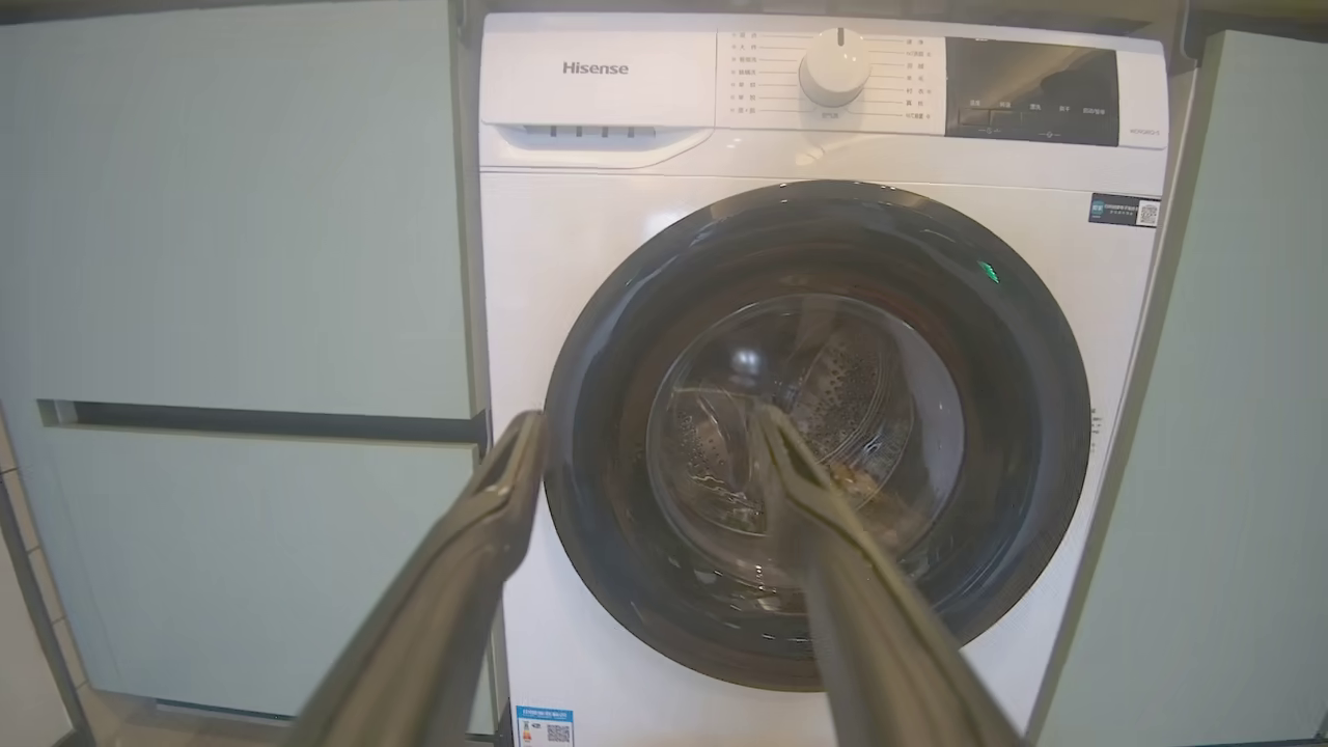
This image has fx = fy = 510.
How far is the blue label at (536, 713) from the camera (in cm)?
57.4
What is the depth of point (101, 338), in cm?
47.9
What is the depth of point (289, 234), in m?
0.449
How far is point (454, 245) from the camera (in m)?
0.446
